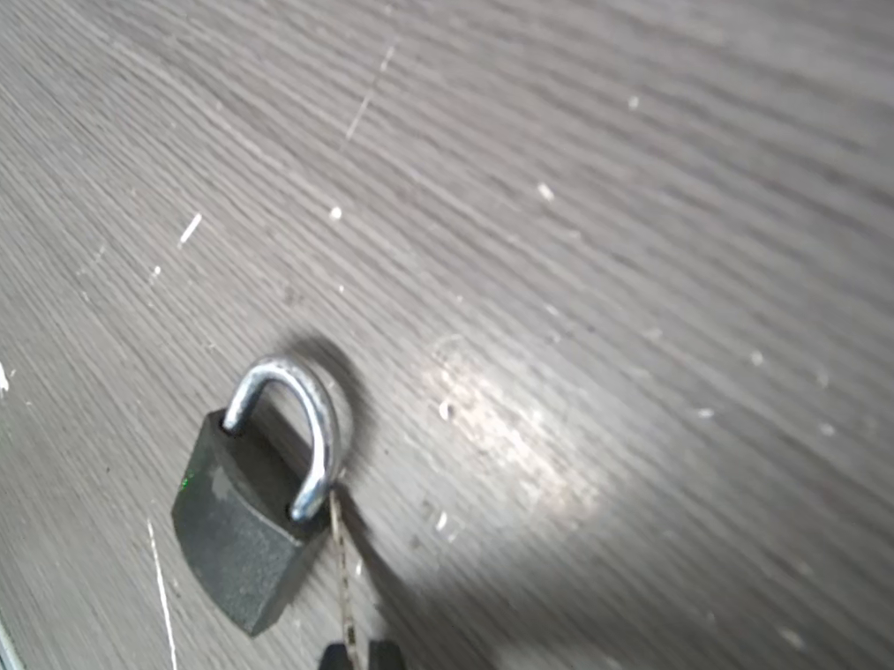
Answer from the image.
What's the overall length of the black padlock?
It's 0.05 m long.
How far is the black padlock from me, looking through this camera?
Roughly 0.11 m from the viewpoint.
